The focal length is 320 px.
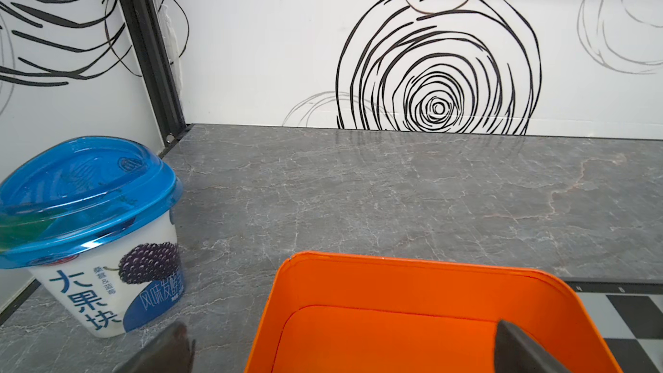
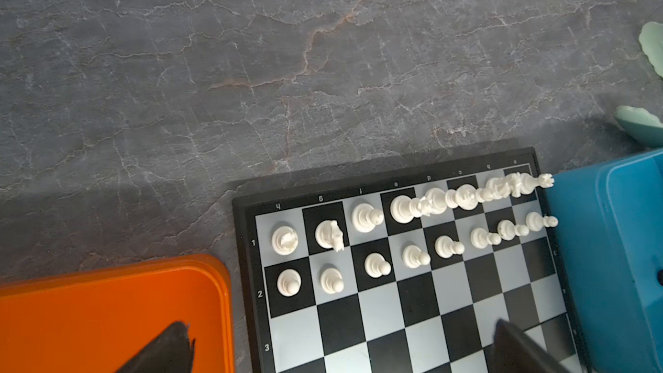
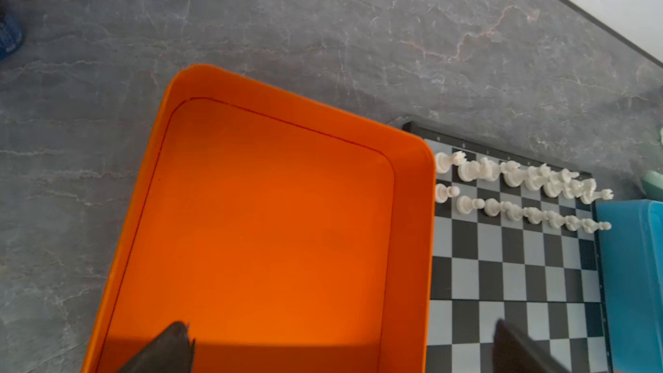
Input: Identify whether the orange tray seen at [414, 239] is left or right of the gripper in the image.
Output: right
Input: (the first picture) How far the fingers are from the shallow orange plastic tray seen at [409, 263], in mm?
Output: 127
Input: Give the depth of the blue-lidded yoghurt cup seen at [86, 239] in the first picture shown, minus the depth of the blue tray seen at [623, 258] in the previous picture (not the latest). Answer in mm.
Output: -90
